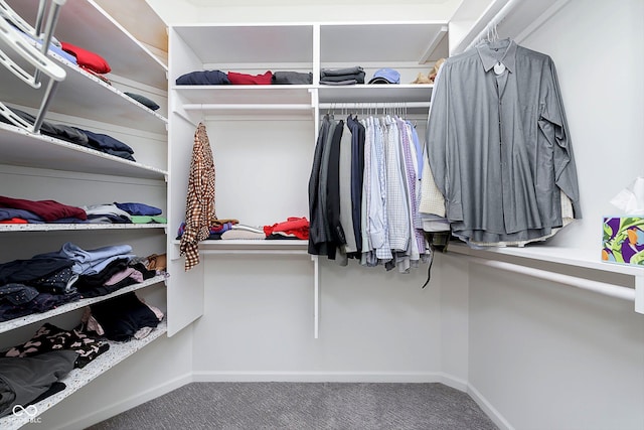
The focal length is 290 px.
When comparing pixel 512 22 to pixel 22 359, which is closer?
pixel 22 359

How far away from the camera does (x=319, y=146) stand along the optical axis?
1.58 m

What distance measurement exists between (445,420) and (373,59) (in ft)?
7.68

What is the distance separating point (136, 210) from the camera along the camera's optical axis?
1.57 m

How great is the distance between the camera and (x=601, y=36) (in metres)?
1.06

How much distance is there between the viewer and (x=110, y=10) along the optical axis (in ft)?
5.14

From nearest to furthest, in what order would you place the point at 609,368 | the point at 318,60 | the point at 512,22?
the point at 609,368
the point at 512,22
the point at 318,60

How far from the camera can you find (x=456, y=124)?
1.23m

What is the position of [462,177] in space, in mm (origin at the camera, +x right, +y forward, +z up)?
(582, 1193, 154)

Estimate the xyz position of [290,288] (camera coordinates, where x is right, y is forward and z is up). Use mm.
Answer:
(-230, 2084, -532)

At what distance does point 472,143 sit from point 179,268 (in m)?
1.72

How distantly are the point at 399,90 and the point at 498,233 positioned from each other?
1013 mm

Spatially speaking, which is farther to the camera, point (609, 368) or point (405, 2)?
point (405, 2)

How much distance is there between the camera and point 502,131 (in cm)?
117

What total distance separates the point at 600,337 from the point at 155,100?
8.61 ft

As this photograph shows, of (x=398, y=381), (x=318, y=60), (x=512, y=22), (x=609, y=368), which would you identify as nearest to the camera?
(x=609, y=368)

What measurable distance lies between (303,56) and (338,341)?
2029 millimetres

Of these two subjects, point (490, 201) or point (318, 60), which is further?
point (318, 60)

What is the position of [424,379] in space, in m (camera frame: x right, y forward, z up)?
(0.72, 2.03, -1.15)

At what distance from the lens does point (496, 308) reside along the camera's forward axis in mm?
1654

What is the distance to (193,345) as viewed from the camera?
6.85 feet

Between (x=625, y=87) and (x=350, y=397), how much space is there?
203 cm

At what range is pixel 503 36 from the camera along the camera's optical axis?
146 cm
